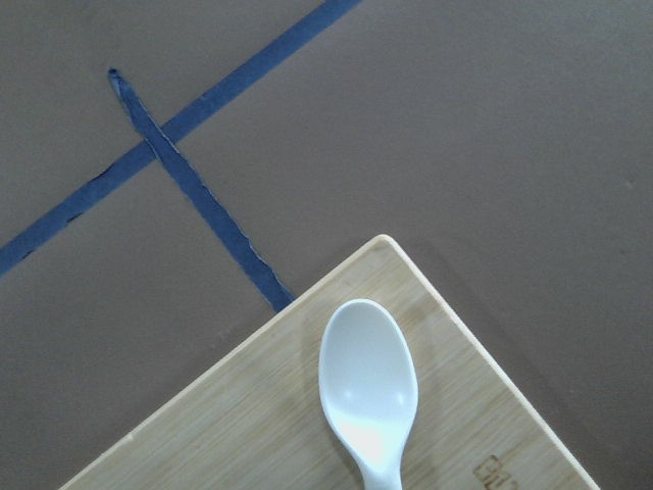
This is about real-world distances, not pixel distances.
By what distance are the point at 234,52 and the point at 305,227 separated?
84 millimetres

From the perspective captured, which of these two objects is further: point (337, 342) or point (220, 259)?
point (220, 259)

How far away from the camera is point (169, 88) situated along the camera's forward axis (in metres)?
0.207

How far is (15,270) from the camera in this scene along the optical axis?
7.90 inches

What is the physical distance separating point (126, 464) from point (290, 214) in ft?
0.375

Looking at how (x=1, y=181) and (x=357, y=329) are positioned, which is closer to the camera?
(x=357, y=329)

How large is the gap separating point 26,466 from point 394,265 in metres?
0.168

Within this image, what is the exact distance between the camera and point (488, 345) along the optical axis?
0.620 feet

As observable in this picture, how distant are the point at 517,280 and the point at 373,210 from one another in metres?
0.064

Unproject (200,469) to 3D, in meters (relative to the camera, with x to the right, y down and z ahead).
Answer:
(-0.047, 0.082, 0.175)

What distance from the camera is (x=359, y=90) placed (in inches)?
8.03

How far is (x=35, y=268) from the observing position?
0.658ft

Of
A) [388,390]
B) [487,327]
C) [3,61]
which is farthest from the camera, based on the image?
[3,61]

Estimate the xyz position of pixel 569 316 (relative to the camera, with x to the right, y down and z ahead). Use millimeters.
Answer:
(97, 28, 190)

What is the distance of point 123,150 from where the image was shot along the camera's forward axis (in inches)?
8.06

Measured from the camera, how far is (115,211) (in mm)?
202

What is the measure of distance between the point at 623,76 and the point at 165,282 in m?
0.212

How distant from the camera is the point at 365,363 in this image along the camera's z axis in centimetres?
16.8

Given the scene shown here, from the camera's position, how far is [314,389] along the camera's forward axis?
6.96 inches

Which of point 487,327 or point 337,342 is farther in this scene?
point 487,327

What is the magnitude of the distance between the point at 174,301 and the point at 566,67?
0.193 meters

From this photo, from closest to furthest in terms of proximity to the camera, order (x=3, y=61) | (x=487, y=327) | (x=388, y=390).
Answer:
(x=388, y=390) < (x=487, y=327) < (x=3, y=61)

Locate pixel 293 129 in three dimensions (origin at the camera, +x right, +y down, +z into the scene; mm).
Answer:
(-14, -51, 203)
